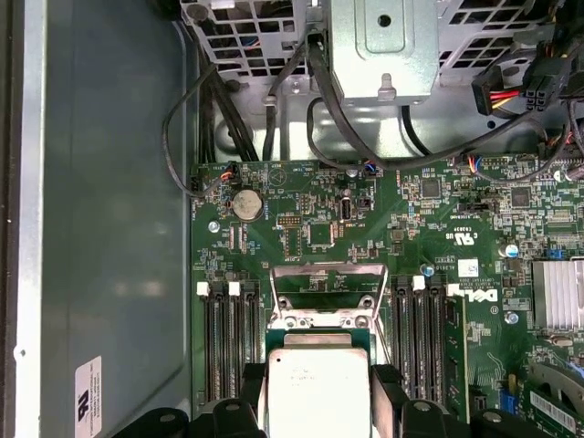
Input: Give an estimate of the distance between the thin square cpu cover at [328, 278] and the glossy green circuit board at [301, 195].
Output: approx. 5.9cm
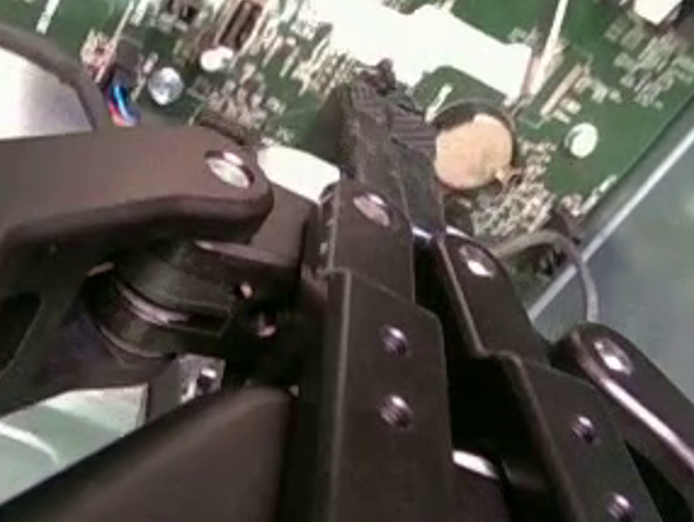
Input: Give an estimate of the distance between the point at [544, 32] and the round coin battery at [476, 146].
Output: approx. 3.1cm
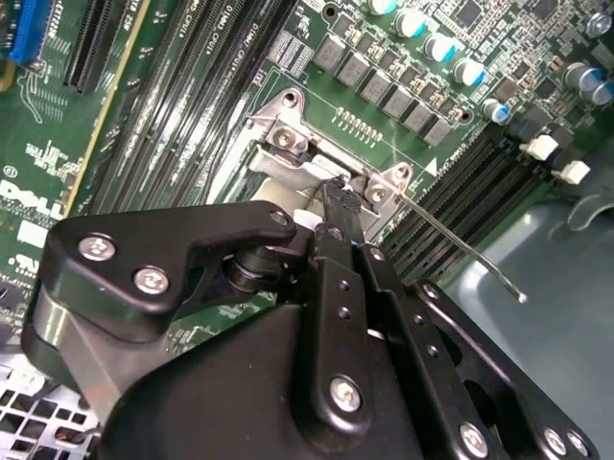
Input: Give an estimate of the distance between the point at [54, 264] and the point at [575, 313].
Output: approx. 16.6cm
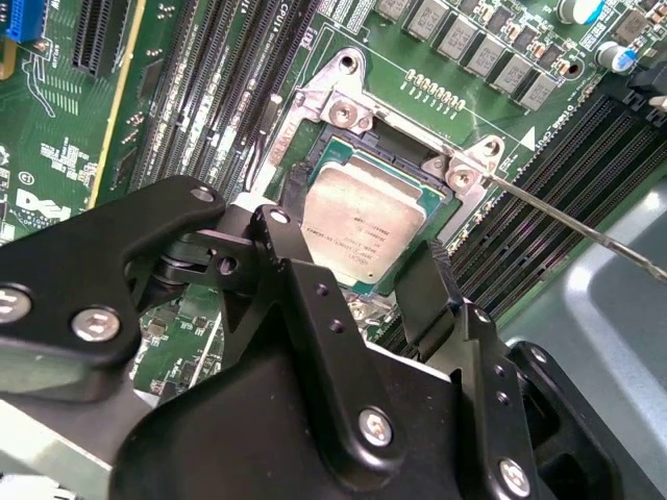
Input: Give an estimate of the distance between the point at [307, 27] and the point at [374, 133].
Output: approx. 3.8cm
